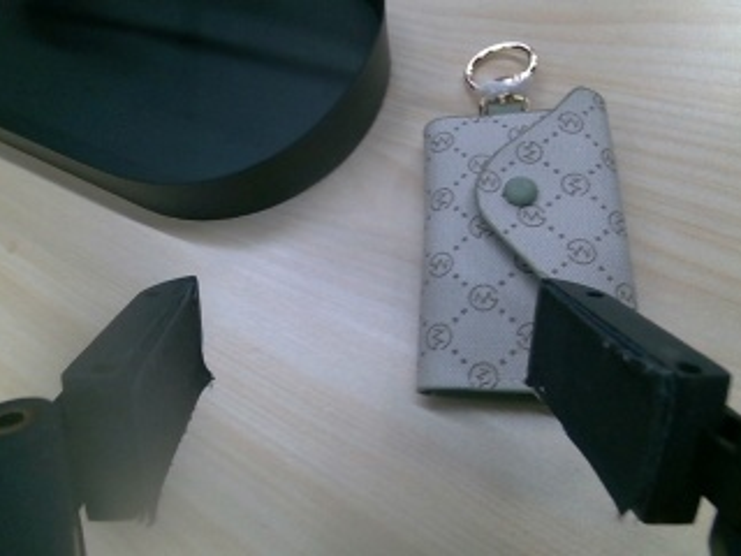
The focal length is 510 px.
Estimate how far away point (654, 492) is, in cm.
6.7
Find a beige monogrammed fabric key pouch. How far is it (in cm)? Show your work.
Pixel: (524, 239)
Edges: (427, 240), (626, 240)
Size in pixels = 626 - 427 = 199 px
True size ≈ 6.0 cm
Depth = focal length × true size / size in pixels = 510 × 6.0 / 199 = 15.4 cm
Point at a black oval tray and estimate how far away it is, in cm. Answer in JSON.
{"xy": [318, 151], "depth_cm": 19.6}
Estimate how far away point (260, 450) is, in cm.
17.4
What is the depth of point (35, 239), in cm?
23.4
